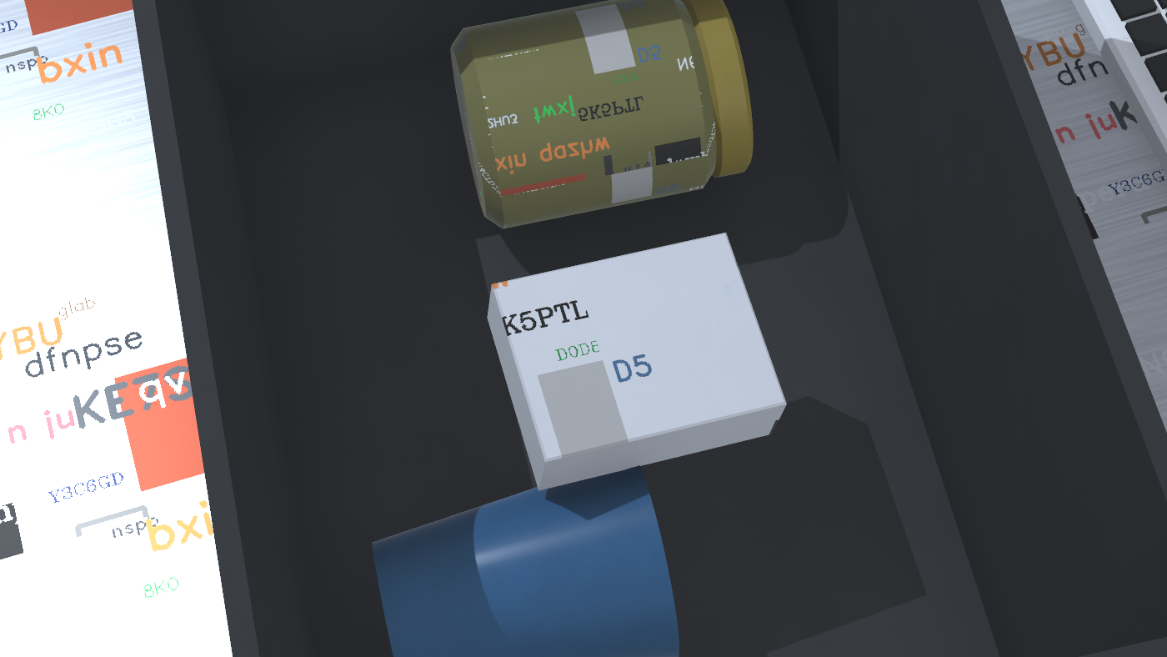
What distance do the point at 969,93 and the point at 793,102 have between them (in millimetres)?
216

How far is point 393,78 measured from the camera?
34.31 inches

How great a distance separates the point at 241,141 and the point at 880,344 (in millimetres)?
280

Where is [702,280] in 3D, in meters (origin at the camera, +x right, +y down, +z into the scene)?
(0.042, -0.017, 0.722)

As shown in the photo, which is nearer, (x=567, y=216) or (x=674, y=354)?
(x=674, y=354)

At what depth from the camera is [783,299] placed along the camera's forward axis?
2.699ft

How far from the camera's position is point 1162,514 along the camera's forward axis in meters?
0.556

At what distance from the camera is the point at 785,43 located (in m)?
0.878

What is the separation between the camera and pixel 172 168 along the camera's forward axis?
1.970ft

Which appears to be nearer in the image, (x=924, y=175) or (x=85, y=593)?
(x=924, y=175)

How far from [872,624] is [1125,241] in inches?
7.88

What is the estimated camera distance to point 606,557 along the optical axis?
699mm

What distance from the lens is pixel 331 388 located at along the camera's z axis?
807 mm

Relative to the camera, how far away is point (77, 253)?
83.9 cm

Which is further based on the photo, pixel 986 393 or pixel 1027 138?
pixel 986 393

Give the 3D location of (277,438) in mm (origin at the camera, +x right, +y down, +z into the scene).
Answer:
(-116, 42, 772)

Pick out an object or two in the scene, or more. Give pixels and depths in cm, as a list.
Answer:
- jar [601, 106]: 77.6 cm
- box [633, 360]: 70.7 cm

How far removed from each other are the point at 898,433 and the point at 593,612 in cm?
16.3
